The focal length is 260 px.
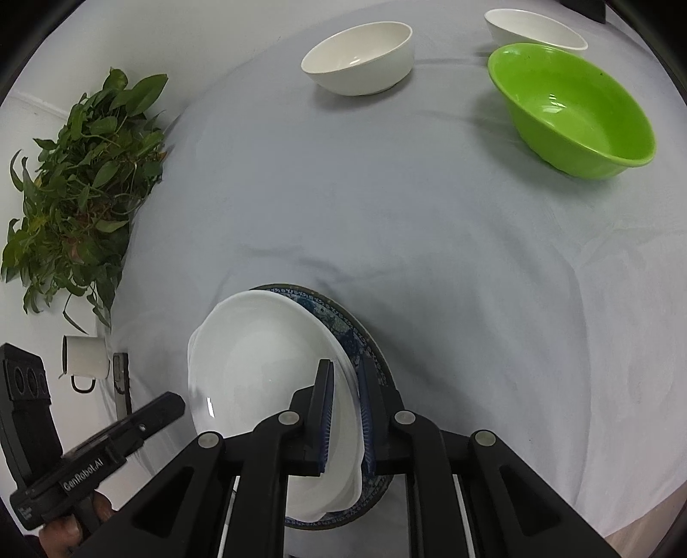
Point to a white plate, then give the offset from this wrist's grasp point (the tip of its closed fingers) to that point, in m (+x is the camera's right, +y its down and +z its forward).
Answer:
(257, 373), offset (-0.055, 0.011, 0.026)

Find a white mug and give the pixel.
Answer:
(84, 358)

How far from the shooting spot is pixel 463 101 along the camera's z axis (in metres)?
0.171

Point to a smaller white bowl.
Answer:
[535,28]

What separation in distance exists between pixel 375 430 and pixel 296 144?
26.8 cm

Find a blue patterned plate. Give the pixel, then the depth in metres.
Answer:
[360, 343], 0.148 metres

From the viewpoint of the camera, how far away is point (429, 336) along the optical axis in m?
0.152

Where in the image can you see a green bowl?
(571, 112)

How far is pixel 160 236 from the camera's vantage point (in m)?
0.347

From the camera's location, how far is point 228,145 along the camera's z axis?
0.314 m

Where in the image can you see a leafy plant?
[81,184]

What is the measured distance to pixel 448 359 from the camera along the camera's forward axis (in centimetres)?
14.5

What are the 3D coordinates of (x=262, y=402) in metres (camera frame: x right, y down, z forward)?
(-0.051, 0.066, 0.153)

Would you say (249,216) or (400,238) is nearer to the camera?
(400,238)

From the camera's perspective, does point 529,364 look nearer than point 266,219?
Yes

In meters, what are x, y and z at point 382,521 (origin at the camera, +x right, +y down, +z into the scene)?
(0.027, 0.157, 0.135)

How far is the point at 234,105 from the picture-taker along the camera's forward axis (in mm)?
360

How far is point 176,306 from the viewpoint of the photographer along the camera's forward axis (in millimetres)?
277

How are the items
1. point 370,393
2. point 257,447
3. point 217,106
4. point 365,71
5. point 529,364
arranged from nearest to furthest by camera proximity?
1. point 257,447
2. point 370,393
3. point 529,364
4. point 365,71
5. point 217,106

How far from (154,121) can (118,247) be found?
393 millimetres

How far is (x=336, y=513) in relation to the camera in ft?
0.429

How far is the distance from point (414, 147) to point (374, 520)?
284 mm
